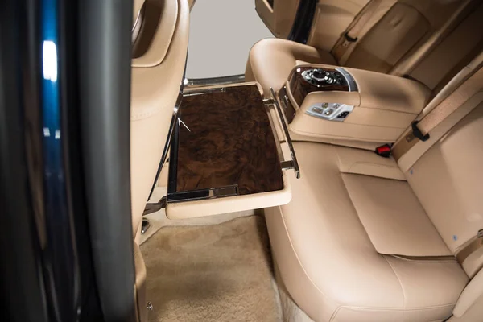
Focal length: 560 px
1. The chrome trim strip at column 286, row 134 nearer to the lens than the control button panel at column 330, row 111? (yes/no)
Yes
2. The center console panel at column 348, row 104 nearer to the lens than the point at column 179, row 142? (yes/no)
No
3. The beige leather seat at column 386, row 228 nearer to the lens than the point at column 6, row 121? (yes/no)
No
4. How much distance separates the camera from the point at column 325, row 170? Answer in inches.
69.4 in
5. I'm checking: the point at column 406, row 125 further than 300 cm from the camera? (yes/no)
No
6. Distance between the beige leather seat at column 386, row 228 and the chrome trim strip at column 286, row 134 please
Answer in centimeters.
45.7 cm
